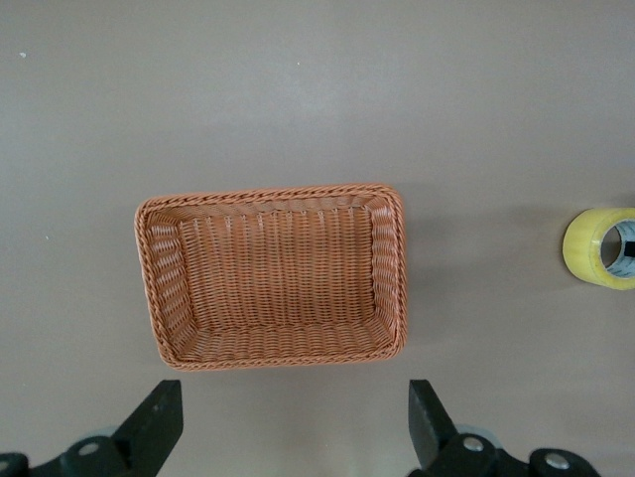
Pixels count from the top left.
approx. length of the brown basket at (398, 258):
341 mm
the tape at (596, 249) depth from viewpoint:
513 mm
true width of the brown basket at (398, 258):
237 mm
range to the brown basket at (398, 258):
499 mm
